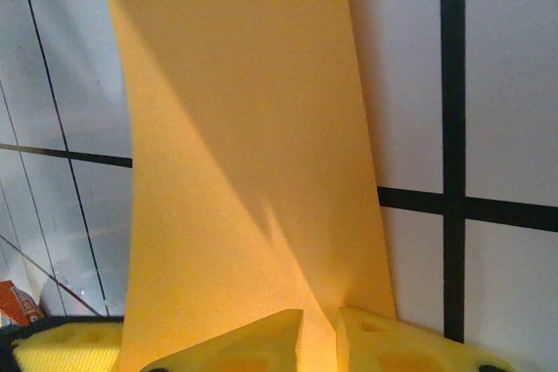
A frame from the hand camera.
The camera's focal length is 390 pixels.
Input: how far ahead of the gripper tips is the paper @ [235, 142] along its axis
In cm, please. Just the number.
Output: 2.8
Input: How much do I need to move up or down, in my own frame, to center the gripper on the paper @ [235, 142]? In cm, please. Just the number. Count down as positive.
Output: -3.7
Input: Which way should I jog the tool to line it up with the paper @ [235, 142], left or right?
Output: left
